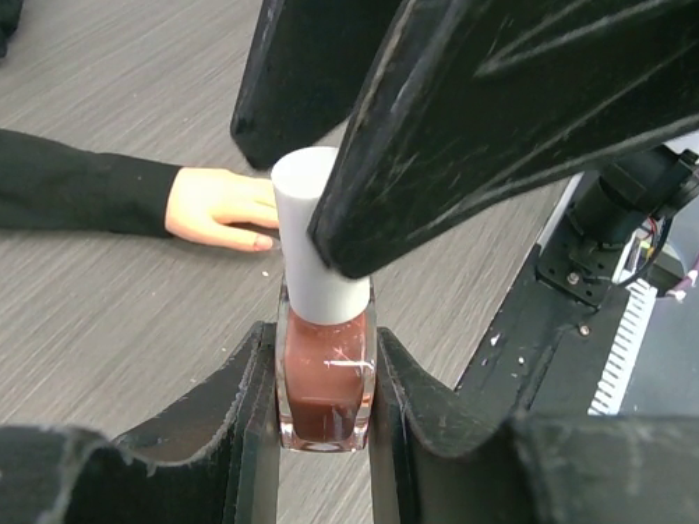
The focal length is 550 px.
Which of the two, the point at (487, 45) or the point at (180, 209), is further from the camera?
The point at (180, 209)

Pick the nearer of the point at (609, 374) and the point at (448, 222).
The point at (448, 222)

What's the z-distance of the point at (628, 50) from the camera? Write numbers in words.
Three inches

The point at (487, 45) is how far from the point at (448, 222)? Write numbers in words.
One inch

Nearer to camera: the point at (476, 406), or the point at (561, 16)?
The point at (561, 16)

